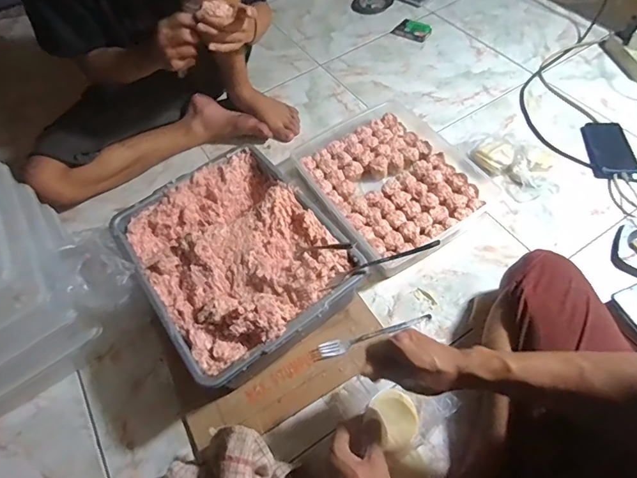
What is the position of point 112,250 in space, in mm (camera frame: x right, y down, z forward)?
(-355, 21, 729)

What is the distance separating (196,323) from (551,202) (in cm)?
70.2

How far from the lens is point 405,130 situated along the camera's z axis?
0.915 meters

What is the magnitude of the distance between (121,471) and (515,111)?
104.1cm

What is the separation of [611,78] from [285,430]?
1.080 m

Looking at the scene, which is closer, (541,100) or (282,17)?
(541,100)

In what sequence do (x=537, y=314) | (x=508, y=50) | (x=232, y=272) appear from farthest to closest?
(x=508, y=50)
(x=232, y=272)
(x=537, y=314)

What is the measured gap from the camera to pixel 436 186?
32.43 inches

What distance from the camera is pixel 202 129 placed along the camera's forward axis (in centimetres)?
98.7

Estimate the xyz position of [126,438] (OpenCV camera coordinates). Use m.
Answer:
(-0.300, 0.313, 0.659)

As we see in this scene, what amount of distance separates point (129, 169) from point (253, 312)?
54.0cm

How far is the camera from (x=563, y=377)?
429 millimetres

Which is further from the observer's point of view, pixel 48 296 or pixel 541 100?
pixel 541 100

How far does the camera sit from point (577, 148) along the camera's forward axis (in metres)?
0.870

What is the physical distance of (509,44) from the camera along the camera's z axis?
43.22 inches

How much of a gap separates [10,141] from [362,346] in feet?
3.567

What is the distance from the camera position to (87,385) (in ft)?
2.365

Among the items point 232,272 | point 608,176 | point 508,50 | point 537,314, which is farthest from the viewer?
point 508,50

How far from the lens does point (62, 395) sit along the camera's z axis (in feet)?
2.355

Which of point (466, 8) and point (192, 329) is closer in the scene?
point (192, 329)

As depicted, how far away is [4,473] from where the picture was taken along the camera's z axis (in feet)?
2.151

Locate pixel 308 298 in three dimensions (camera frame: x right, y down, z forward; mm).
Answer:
(-15, 89, 621)

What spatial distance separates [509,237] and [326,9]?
2.959 ft
